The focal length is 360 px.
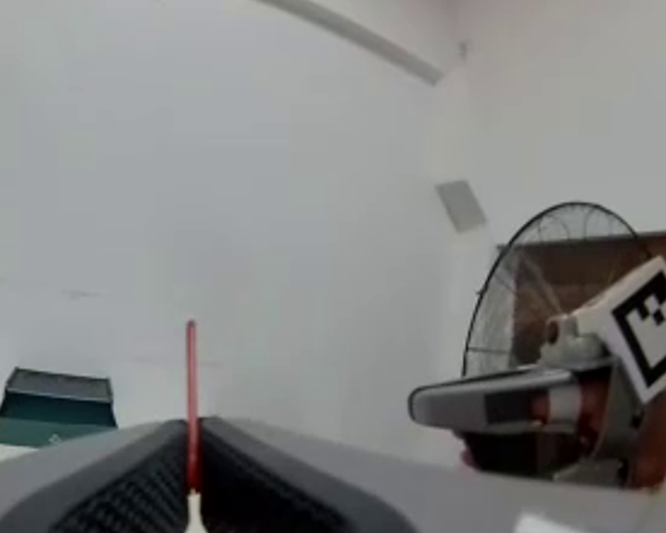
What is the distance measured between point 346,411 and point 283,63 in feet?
3.84

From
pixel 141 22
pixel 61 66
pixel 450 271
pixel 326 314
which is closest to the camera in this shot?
pixel 61 66

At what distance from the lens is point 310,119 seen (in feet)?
3.86

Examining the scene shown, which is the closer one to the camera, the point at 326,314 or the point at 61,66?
the point at 61,66

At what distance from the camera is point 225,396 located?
3.166 feet

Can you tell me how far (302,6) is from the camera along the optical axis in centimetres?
117.0

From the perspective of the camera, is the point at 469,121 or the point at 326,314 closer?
the point at 326,314

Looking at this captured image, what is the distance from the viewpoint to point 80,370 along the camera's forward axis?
71.5 centimetres

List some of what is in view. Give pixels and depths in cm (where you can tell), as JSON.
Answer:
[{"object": "red stick", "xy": [191, 403]}, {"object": "box", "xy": [56, 408], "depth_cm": 58.3}]

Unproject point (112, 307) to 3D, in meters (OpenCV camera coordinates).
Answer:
(-0.523, 0.109, 0.769)

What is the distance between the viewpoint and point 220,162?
38.03 inches

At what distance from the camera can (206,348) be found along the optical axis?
3.053ft

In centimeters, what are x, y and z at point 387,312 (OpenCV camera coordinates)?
(19.4, 16.0, 136.4)

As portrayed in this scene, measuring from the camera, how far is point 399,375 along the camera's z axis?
4.609ft

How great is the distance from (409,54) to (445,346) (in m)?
1.19

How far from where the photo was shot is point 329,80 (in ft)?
4.08

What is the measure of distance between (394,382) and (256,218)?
79.7cm

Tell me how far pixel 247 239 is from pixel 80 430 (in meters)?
0.66
